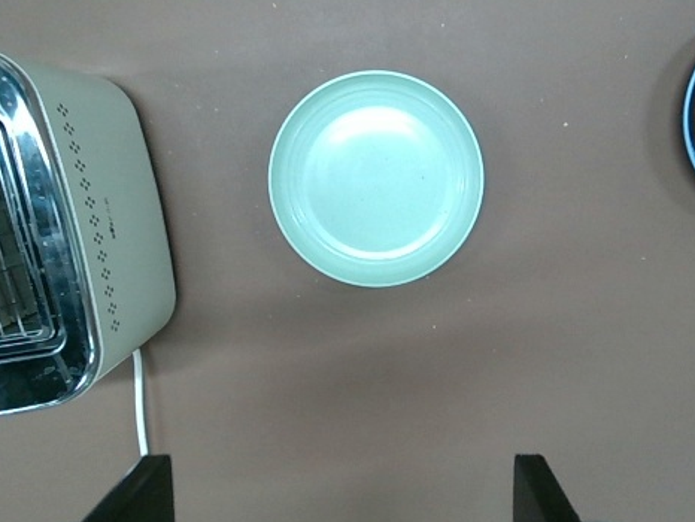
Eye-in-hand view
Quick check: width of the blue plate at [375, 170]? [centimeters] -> About 19.9 cm.
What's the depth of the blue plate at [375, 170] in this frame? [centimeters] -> About 55.2 cm.
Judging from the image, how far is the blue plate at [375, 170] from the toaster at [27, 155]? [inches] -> About 11.3 in.
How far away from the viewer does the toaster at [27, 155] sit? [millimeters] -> About 373 mm.
